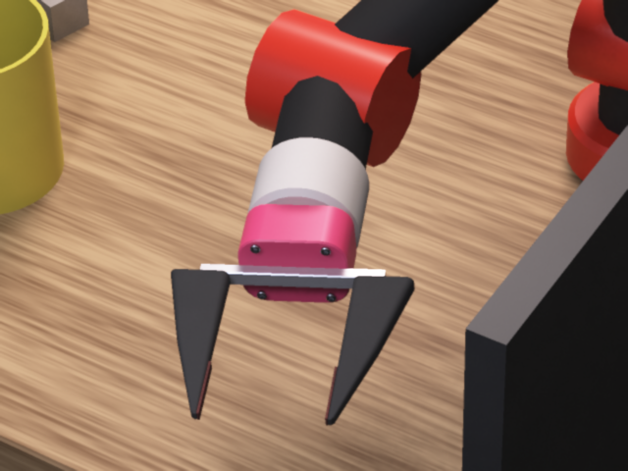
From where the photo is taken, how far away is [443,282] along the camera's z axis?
145.9 cm

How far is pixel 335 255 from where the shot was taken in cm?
120.7

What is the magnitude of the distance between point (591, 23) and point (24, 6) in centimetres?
33.3

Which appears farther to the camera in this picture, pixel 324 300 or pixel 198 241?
pixel 198 241

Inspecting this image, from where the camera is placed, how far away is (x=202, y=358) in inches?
46.30

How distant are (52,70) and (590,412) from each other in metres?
0.428

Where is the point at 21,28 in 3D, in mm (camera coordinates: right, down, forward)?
(-175, -123, 1516)

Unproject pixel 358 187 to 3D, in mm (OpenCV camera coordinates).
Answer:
(22, -23, 1243)

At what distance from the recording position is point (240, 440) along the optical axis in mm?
1372

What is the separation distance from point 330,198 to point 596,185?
13.5cm

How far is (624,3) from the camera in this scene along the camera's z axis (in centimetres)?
142.6

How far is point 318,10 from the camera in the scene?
1.651m

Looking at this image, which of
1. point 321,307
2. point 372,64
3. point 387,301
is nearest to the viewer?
point 387,301

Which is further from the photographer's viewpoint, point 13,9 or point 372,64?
point 13,9

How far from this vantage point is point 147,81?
1.600 m

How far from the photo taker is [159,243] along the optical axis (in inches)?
58.61

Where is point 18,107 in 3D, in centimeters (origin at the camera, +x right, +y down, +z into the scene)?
(-17.1, -7.4, 146.6)

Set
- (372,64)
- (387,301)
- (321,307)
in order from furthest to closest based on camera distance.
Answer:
(321,307) > (372,64) > (387,301)

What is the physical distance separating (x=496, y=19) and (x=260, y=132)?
0.186 m

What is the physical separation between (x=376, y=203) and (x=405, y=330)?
10.8cm

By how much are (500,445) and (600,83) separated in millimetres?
420

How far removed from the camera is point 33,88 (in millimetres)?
1469
